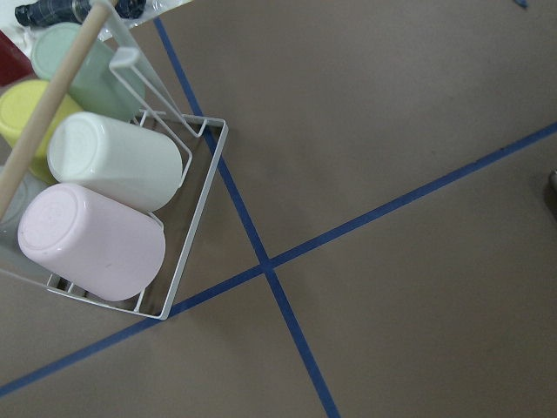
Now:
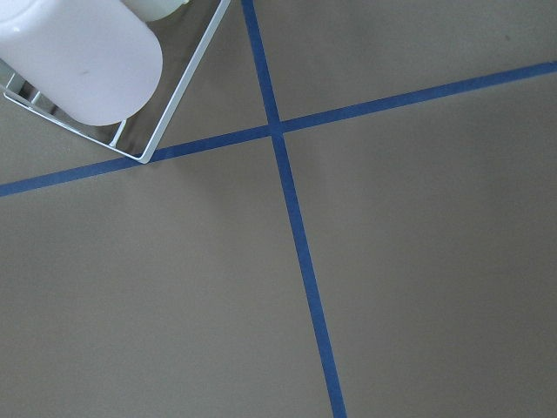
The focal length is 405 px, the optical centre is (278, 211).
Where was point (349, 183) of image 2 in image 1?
[337, 298]
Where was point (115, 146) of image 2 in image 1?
[138, 311]
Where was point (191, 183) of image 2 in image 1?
[205, 328]
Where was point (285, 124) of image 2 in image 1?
[274, 260]
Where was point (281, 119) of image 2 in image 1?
[270, 257]
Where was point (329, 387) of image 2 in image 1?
out of view
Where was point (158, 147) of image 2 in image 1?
[174, 303]
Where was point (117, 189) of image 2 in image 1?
[145, 347]
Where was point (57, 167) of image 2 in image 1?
[94, 339]
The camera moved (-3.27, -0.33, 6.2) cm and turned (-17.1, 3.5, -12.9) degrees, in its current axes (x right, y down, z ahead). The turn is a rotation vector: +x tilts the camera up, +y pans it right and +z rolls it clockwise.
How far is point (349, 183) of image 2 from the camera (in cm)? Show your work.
Same point in image 1: (337, 298)
Lens distortion: small
Corrected for the turn = (337, 298) rotated by (17.1, -3.5, 12.9) degrees = (304, 184)
Shift in x = 304 - 349 = -45 px
Pixels from centre = 304 - 278 = 26 px
Depth = (focal length * move right - pixels from centre * move ahead) / shift = (405 * (-3.27) - 26 * 6.2) / (-45) = (-1324.35 - 161.2) / (-45) = -1485.55 / (-45) = 33.0 cm
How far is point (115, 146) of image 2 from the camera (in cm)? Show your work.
Same point in image 1: (138, 311)
Lens distortion: small
Corrected for the turn = (138, 311) rotated by (17.1, -3.5, 12.9) degrees = (107, 153)
Shift in x = 107 - 115 = -8 px, too small to triangulate
Depth ~ 34.1 cm
